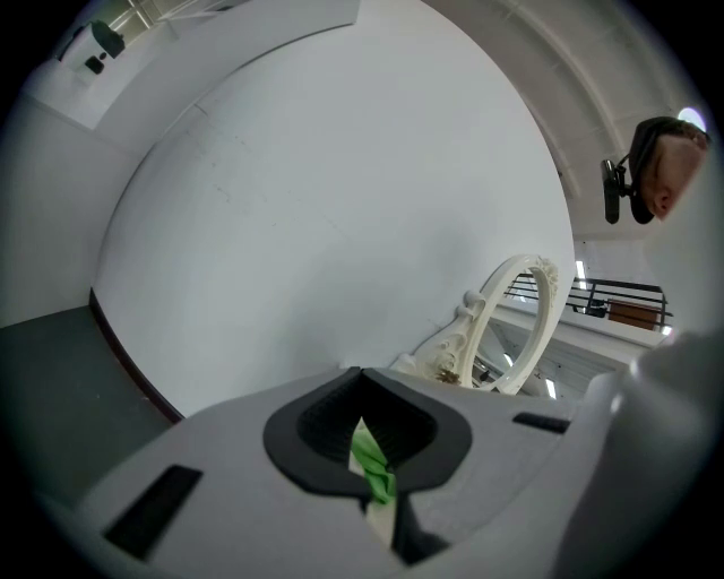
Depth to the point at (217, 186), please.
34.2 cm.

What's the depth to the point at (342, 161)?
39.6 cm.

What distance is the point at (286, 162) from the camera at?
37.1 cm.

